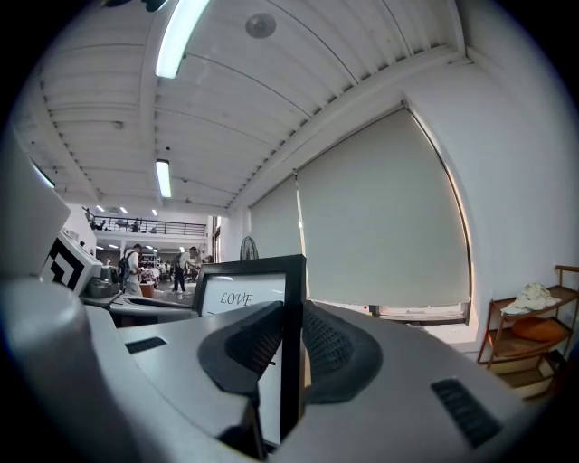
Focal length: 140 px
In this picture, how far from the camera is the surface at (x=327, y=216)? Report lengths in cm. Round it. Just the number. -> 193
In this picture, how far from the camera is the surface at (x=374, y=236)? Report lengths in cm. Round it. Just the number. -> 142
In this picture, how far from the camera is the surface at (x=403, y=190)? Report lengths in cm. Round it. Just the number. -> 120
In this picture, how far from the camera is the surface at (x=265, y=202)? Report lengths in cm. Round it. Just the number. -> 332
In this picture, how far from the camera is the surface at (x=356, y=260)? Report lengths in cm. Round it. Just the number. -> 156
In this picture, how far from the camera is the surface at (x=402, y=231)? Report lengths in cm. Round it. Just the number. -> 120
